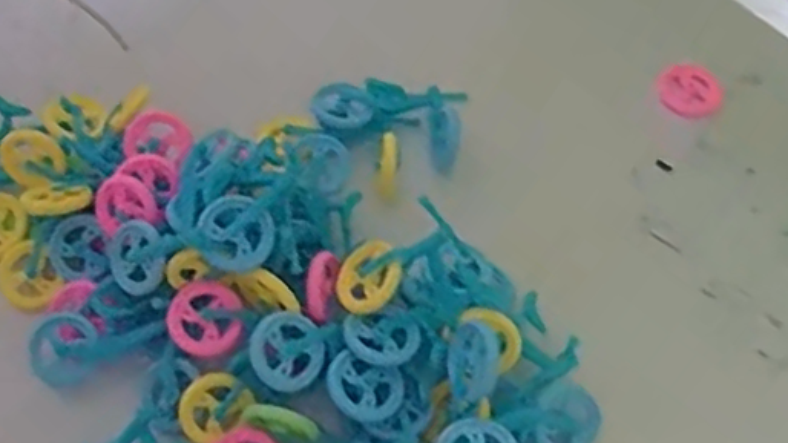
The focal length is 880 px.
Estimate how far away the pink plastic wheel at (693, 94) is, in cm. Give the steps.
Opposite edges: (656, 91), (723, 91)
Actual size: about 3.3 cm
Size in pixels = 723 - 656 = 67 px
Distance from the camera = focal length * actual size / size in pixels = 880 * 3.3 / 67 = 43.3 cm
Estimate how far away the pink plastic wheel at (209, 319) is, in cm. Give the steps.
Opposite edges: (204, 279), (204, 360)
Actual size: about 3.2 cm
Size in pixels = 360 - 279 = 81 px
Distance from the camera = focal length * actual size / size in pixels = 880 * 3.2 / 81 = 34.8 cm
